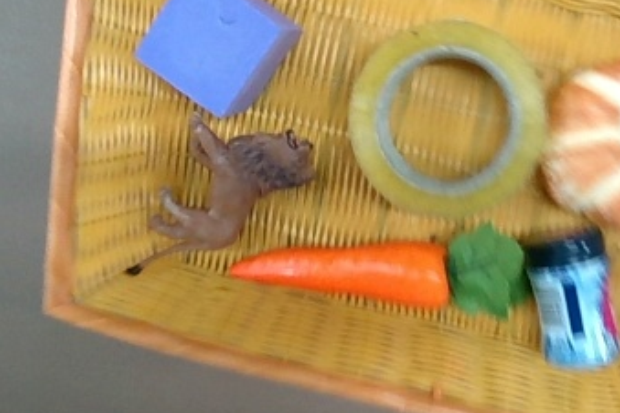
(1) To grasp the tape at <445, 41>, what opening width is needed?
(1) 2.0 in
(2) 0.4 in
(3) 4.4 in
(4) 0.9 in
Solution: (3)
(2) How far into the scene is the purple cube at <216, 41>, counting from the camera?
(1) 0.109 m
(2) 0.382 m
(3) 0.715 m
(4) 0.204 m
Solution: (2)
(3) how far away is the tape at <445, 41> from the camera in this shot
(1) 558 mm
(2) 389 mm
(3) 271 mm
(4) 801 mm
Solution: (2)
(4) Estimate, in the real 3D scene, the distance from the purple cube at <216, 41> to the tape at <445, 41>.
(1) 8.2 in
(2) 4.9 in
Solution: (2)
